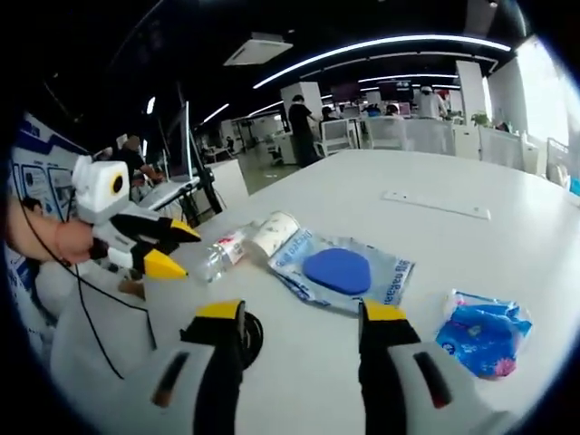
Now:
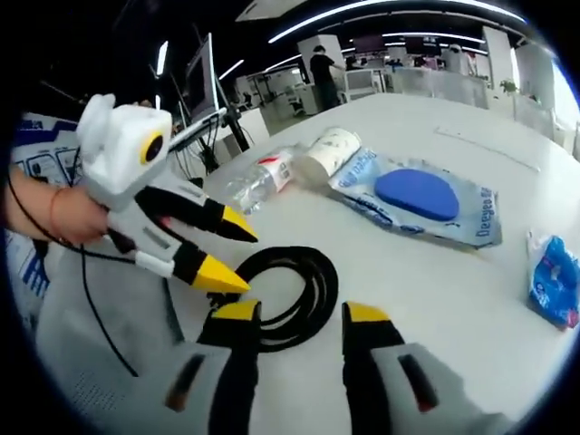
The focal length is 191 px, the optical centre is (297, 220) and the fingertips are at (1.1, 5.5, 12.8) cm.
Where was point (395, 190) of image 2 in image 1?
[317, 270]
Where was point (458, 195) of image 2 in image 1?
[373, 271]
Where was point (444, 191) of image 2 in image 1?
[360, 268]
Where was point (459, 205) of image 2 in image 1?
[371, 280]
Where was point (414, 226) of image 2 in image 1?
[323, 301]
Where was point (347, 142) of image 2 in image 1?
[286, 227]
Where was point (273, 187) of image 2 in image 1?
[229, 262]
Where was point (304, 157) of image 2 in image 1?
[251, 241]
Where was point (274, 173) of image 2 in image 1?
[229, 251]
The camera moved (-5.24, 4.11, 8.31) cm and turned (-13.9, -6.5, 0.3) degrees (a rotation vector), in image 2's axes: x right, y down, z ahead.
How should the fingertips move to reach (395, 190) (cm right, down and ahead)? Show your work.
In image 1: (317, 270)
Lens distortion: too large to triangulate
Depth by eye: about 20.1 cm
Right of the camera: about 11.5 cm
Down from the camera: about -3.5 cm
Offset = (right, down, depth) - fingertips = (11.5, -3.5, 20.1) - (1.1, 5.5, 12.8) = (10.4, -9.0, 7.3) cm
Between the fingers? no
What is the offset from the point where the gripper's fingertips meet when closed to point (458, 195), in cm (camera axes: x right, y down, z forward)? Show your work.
In image 1: (373, 271)
Lens distortion: too large to triangulate
Depth by eye: about 16.4 cm
Right of the camera: about 19.0 cm
Down from the camera: about -3.0 cm
Offset = (right, down, depth) - fingertips = (19.0, -3.0, 16.4) - (1.1, 5.5, 12.8) = (17.9, -8.5, 3.6) cm
Between the fingers? no
